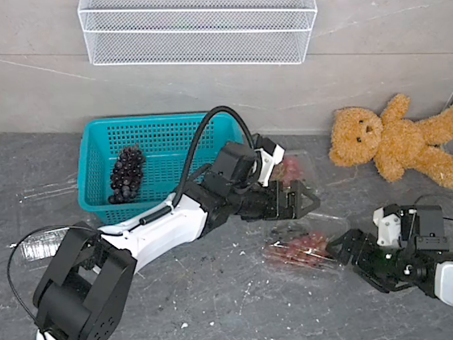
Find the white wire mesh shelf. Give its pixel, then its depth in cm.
(123, 26), 90.0 cm
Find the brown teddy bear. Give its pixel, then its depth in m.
(391, 138), 1.127 m
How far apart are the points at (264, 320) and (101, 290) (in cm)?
47.1
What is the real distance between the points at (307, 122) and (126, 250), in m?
0.803
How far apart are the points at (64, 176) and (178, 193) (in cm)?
53.5
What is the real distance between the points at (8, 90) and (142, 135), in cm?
34.0
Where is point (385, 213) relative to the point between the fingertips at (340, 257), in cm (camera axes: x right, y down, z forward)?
6.8, -8.9, -5.0
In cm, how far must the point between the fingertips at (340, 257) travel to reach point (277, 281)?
13.2
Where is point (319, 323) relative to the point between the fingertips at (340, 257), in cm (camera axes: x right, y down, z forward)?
-4.7, 12.3, -1.9
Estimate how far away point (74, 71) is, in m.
1.124
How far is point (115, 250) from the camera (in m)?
0.573
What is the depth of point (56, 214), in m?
1.080
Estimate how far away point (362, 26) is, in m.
1.039
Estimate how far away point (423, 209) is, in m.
0.747
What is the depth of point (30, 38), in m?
1.054
